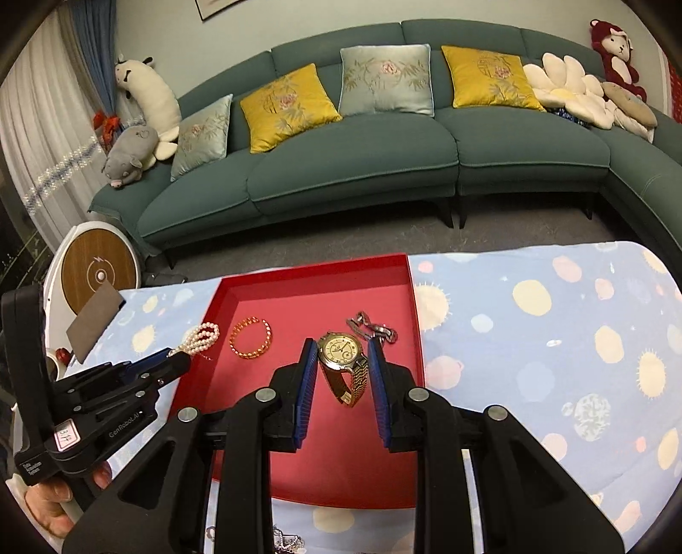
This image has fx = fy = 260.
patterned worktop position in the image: (554, 341)
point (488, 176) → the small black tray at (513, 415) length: not in the image
